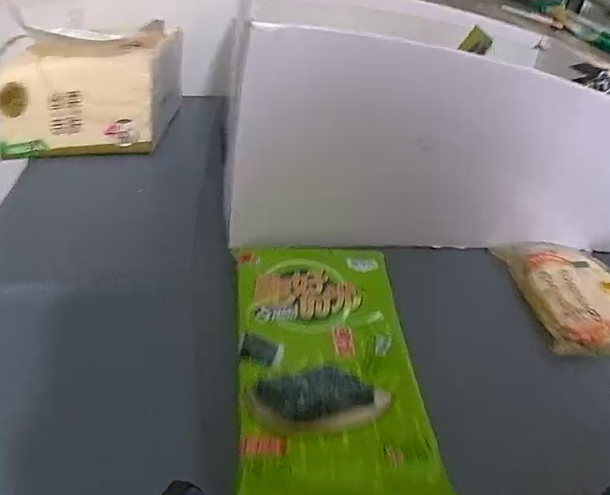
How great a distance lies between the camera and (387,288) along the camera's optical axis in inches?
8.58

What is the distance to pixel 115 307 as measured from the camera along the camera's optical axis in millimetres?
209

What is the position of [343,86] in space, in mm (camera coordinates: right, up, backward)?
(14, 72, -204)

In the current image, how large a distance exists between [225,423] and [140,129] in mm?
226

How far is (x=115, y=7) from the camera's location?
1.206 feet

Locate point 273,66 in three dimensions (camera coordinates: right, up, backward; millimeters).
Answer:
(-16, 77, -193)

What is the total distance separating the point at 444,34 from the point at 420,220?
8.91 inches

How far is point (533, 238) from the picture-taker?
0.935 ft

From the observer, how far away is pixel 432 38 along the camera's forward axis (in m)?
0.387

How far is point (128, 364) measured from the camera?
185 mm

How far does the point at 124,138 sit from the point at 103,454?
0.228 m

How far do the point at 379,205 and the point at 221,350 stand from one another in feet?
0.367

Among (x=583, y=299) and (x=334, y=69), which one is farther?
(x=583, y=299)

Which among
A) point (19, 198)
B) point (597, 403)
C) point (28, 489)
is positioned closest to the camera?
point (28, 489)

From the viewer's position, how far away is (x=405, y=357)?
0.186 metres

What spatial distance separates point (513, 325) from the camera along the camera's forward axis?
0.749 feet

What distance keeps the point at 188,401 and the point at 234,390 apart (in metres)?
0.019

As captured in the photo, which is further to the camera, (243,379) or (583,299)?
(583,299)

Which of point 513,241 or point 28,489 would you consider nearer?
point 28,489

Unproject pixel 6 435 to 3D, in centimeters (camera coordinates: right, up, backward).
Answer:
(-12.3, -6.4, -15.1)

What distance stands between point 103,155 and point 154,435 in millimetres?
231

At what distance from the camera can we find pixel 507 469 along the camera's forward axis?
0.526 ft

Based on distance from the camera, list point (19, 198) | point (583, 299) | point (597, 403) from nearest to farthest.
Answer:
1. point (597, 403)
2. point (583, 299)
3. point (19, 198)
